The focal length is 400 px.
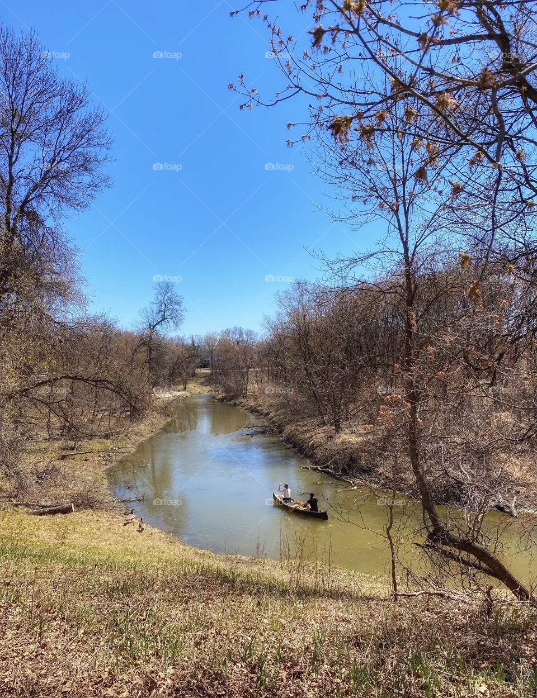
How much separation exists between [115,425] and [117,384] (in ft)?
51.4

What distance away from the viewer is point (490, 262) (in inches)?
175

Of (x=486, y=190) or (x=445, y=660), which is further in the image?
(x=486, y=190)

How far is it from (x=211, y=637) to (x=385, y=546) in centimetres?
994

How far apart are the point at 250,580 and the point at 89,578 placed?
9.32 feet

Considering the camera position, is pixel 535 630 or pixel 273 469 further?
pixel 273 469

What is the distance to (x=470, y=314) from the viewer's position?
499 centimetres

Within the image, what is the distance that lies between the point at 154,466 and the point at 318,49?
22.7 metres

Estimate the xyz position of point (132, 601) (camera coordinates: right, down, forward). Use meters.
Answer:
(-1.73, 3.21, 5.06)

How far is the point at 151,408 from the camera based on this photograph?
46.9 feet

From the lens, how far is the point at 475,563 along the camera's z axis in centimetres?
671

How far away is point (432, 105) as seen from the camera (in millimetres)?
2166

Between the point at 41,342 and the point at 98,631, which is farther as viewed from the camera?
the point at 41,342

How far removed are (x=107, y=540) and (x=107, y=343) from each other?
13.2 meters

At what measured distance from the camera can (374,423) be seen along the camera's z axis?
732cm

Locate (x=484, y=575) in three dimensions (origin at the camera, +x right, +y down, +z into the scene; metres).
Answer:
(3.64, 3.83, 6.71)

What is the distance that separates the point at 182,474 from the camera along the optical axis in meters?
20.9

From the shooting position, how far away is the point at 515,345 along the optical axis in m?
4.82

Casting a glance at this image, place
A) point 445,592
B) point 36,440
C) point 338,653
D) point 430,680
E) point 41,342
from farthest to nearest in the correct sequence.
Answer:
point 36,440
point 41,342
point 445,592
point 338,653
point 430,680

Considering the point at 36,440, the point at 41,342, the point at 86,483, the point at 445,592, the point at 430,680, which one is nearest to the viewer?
the point at 430,680

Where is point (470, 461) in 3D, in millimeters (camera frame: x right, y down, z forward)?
(3329, 1856, 6570)

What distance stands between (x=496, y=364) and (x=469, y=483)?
2.57 m

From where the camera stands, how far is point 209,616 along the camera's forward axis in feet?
15.8
